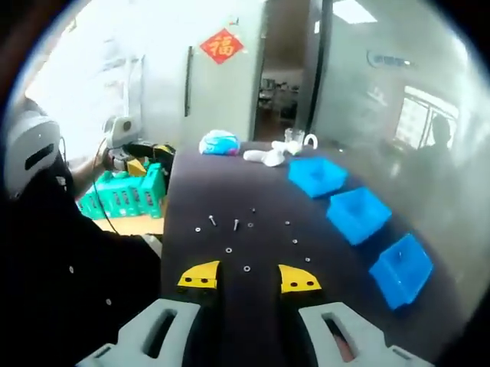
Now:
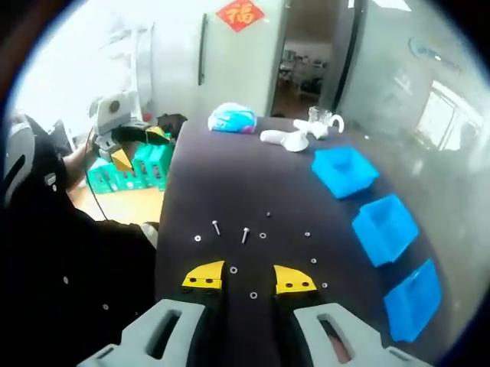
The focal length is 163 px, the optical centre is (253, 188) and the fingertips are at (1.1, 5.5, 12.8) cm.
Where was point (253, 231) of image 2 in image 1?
[243, 222]
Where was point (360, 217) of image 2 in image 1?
[333, 206]
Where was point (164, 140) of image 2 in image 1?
[170, 156]
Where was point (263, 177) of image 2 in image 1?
[248, 186]
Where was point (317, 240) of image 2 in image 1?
[298, 231]
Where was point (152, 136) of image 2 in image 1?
[159, 152]
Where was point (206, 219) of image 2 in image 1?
[204, 218]
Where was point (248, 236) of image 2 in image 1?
[239, 226]
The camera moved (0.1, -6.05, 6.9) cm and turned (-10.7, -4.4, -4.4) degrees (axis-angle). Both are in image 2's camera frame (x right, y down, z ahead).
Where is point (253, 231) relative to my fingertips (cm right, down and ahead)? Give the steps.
Same point in image 1: (243, 222)
Lens distortion: small
With the camera's turn undone = (243, 222) rotated by (10.7, 4.4, 4.4) degrees = (254, 191)
Disparity in y = 191 − 231 = -40 px
Pixels from centre = 191 − 188 = 3 px
Depth = (focal length × move down − pixels from centre × move ahead) ÷ disparity = (163 × (-6.05) − 3 × 6.9) ÷ (-40) = (-986.15 − 20.7) ÷ (-40) = -1006.85 ÷ (-40) = 25.2 cm
Right of the camera ≈ 0.0 cm
Down from the camera ≈ 6.9 cm
From the fingertips = (right, down, depth) − fingertips = (0.0, 6.9, 25.2) − (1.1, 5.5, 12.8) = (-1.1, 1.4, 12.4) cm
Between the fingers? no
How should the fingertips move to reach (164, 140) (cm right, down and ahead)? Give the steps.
Same point in image 1: (170, 156)
Lens distortion: significant, but it mostly cancels in the depth
With the camera's turn undone = (170, 156) rotated by (10.7, 4.4, 4.4) degrees = (185, 118)
Disparity in y = 118 − 140 = -22 px
Pixels from centre = 118 − 188 = -70 px
Depth = (focal length × move down − pixels from centre × move ahead) ÷ disparity = (163 × (-6.05) − (-70) × 6.9) ÷ (-22) = (-986.15 − (-483)) ÷ (-22) = -503.15 ÷ (-22) = 22.9 cm
Right of the camera ≈ -14.5 cm
Down from the camera ≈ -7.9 cm
From the fingertips = (right, down, depth) − fingertips = (-14.5, -7.9, 22.9) − (1.1, 5.5, 12.8) = (-15.6, -13.4, 10.1) cm
Between the fingers? no
